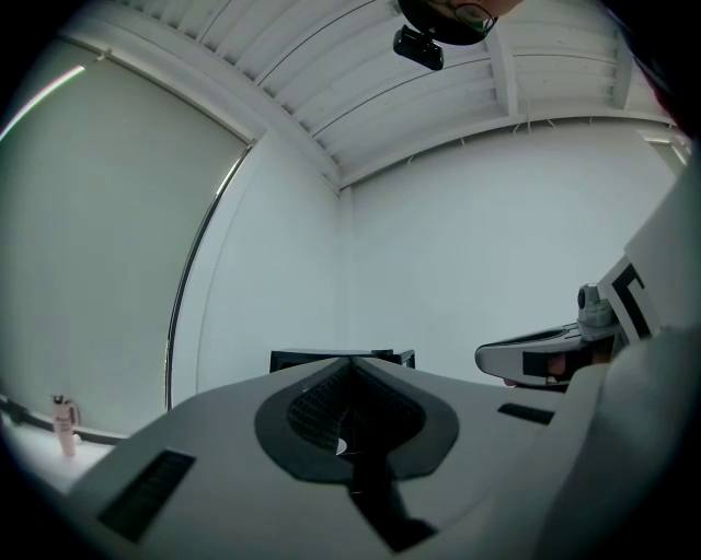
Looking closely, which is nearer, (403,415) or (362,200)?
(403,415)

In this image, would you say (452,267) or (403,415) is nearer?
(403,415)

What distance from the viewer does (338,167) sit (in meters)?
1.700

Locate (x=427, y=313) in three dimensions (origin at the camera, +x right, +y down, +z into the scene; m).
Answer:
(0.502, 0.230, 1.018)

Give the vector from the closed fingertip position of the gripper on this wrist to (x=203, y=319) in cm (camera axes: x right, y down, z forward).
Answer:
(-65.0, 12.7, 45.6)

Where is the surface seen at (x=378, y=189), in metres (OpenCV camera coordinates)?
(0.283, -0.929, 1.591)

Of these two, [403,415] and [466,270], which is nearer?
[403,415]

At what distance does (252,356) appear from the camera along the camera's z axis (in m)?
0.713

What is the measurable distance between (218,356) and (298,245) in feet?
2.749

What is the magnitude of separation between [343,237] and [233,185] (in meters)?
1.020

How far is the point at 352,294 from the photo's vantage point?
136.8 cm

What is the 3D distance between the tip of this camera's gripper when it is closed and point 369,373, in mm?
22

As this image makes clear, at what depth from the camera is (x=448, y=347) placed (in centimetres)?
88.2

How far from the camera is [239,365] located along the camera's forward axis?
2.122 feet

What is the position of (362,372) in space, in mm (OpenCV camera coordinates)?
(7, 58, 94)

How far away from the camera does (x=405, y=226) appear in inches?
50.99

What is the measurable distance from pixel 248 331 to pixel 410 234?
50.22 inches

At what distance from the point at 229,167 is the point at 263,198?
42.8cm

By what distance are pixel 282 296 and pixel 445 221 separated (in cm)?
126.5

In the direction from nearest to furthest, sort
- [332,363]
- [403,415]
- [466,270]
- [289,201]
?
[403,415]
[332,363]
[466,270]
[289,201]

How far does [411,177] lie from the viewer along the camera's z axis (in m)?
1.407

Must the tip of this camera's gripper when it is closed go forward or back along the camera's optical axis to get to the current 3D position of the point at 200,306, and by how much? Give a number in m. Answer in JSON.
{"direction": "forward", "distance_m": 0.459}

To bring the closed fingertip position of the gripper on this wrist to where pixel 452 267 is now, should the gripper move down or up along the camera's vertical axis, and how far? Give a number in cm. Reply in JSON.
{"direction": "up", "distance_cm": 12.8}

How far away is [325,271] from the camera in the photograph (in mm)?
1333

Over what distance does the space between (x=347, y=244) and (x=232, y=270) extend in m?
1.023

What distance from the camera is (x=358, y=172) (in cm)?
159.9

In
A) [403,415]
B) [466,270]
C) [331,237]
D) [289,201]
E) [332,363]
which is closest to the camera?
[403,415]
